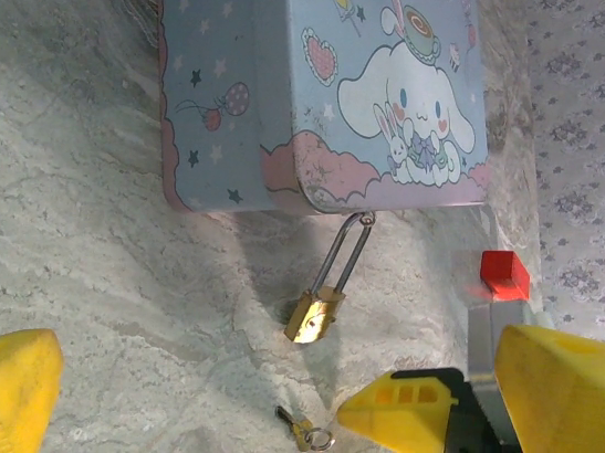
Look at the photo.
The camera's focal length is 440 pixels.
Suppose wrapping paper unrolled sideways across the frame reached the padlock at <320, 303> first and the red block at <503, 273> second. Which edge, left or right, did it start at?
Left.

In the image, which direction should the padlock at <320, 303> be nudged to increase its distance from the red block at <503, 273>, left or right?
Left.

